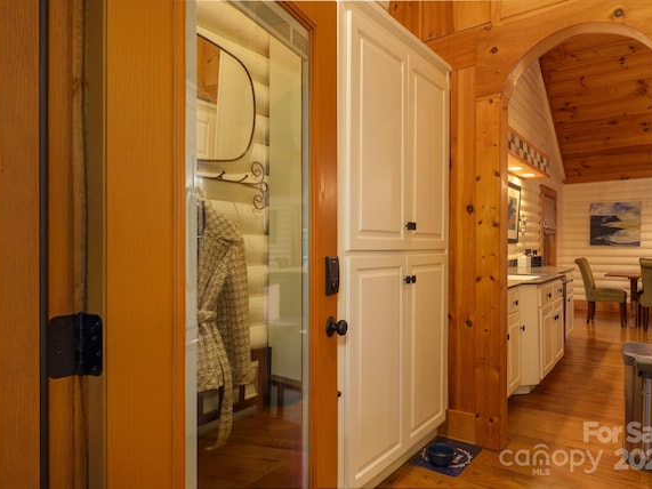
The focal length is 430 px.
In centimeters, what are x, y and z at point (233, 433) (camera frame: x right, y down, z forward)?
(-31, 63, 143)

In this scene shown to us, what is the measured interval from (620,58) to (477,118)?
4.32m

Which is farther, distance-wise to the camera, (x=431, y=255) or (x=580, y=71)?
(x=580, y=71)

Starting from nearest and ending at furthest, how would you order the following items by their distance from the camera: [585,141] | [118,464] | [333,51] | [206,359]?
[118,464] < [206,359] < [333,51] < [585,141]

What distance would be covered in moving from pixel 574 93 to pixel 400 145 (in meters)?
5.37

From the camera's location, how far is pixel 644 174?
7.31 meters

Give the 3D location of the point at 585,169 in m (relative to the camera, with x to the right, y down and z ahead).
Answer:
(4.68, -1.35, 7.64)

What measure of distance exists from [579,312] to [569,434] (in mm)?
5527

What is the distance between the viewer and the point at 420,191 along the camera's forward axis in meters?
2.33

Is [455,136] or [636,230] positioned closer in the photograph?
[455,136]

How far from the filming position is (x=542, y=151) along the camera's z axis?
606 centimetres

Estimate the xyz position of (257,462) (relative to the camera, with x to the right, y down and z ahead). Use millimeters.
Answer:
(-241, 766, 1517)

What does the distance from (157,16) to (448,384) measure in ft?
8.16

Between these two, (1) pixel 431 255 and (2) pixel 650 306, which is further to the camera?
(2) pixel 650 306

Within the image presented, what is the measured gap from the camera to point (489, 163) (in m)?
2.50

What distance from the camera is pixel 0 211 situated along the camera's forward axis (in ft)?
2.13

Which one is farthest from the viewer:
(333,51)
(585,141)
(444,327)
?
(585,141)

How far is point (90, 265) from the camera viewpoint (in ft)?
2.48

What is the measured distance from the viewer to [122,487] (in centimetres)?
78

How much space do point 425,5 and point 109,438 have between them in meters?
2.99

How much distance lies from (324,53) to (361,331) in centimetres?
110

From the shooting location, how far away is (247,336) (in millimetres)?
1464

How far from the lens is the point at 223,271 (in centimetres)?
135
